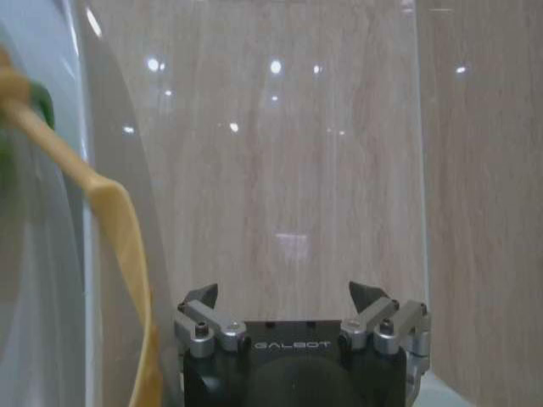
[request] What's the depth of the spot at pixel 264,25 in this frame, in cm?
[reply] Approximately 61.8 centimetres
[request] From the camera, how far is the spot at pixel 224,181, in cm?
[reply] Approximately 58.0 centimetres
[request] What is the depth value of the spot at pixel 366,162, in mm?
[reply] Approximately 586 millimetres
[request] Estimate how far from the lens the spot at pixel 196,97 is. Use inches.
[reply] Approximately 23.5 inches
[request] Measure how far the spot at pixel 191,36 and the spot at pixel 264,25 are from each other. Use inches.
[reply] Approximately 6.5 inches
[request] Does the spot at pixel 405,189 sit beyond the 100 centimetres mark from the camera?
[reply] Nope
